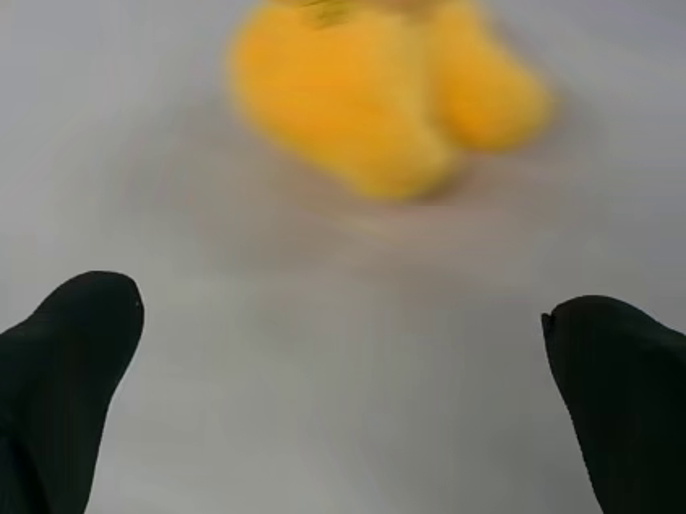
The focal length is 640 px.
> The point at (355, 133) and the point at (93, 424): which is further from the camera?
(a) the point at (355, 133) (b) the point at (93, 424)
a
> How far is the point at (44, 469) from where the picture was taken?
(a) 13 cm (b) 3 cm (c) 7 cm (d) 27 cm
c
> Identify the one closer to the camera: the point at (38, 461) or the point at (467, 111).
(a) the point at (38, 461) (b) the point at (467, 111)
a
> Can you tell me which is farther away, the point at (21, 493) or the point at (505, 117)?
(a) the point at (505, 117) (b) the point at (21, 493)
a
